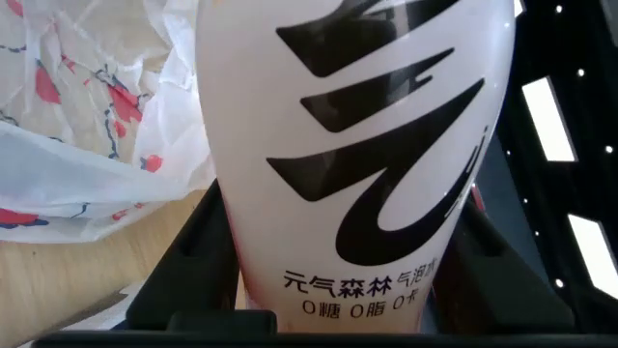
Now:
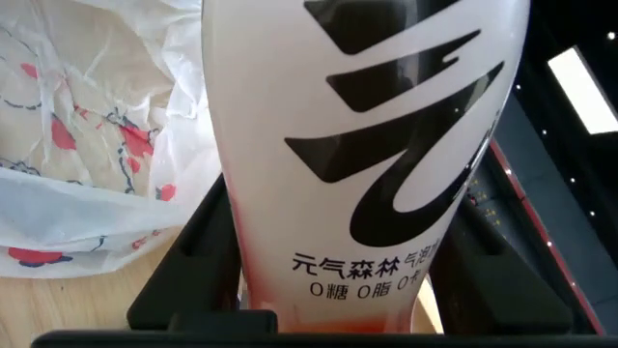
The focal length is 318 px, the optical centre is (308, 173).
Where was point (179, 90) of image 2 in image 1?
[175, 57]
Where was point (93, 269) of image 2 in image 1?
[71, 237]
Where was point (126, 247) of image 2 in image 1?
[107, 217]
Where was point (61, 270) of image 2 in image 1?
[36, 234]
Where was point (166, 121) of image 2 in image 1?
[158, 87]
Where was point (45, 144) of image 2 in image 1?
[27, 93]
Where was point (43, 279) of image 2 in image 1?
[16, 243]
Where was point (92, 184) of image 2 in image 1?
[74, 144]
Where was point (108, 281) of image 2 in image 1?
[84, 251]
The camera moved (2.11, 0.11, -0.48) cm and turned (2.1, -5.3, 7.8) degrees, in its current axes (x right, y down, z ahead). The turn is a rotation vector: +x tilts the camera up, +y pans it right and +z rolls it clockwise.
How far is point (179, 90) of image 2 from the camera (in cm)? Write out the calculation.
In image 1: (175, 57)
Lens distortion: small
With the camera's turn undone = (175, 57) rotated by (-2.1, 5.3, -7.8) degrees = (197, 90)
Shift in x = 197 - 179 = 18 px
Pixels from centre = 197 - 308 = -111 px
Depth = (focal length · move right - pixels from centre · move ahead) / shift = (318 · 2.11 - (-111) · (-0.48)) / 18 = (670.98 - 53.28) / 18 = 617.7 / 18 = 34.3 cm
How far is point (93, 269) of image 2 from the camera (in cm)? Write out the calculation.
In image 1: (71, 237)
Lens distortion: small
With the camera's turn undone = (71, 237) rotated by (-2.1, 5.3, -7.8) degrees = (123, 273)
Shift in x = 123 - 93 = 30 px
Pixels from centre = 123 - 308 = -185 px
Depth = (focal length · move right - pixels from centre · move ahead) / shift = (318 · 2.11 - (-185) · (-0.48)) / 30 = (670.98 - 88.8) / 30 = 582.18 / 30 = 19.4 cm
